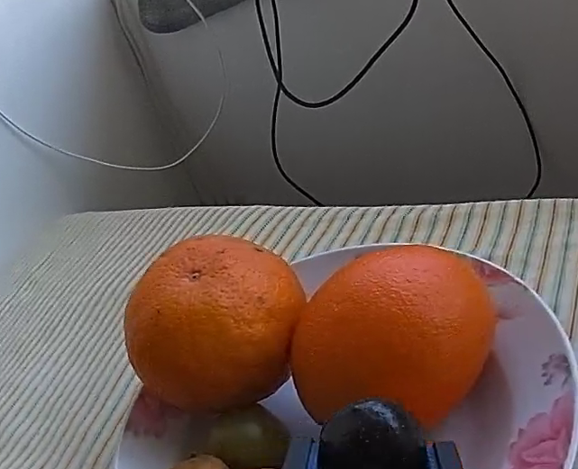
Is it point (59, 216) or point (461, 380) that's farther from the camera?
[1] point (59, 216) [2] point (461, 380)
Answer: [1] point (59, 216)
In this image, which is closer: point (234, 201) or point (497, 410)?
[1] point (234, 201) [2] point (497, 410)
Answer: [2] point (497, 410)
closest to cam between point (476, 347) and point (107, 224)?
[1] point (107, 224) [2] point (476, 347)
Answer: [2] point (476, 347)
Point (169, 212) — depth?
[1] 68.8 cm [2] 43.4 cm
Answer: [2] 43.4 cm
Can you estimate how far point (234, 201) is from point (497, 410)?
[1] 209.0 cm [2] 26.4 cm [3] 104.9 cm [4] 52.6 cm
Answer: [4] 52.6 cm
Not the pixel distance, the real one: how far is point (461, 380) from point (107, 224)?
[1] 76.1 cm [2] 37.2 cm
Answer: [2] 37.2 cm
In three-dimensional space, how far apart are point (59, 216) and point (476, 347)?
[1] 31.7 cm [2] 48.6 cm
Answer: [2] 48.6 cm
